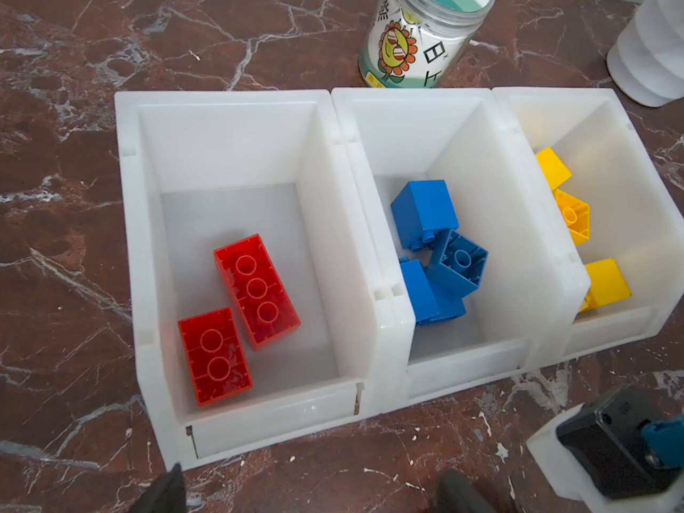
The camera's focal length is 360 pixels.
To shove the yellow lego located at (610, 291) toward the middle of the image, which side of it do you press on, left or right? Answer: Right
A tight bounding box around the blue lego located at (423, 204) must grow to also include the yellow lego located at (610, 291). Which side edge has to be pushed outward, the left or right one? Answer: Right
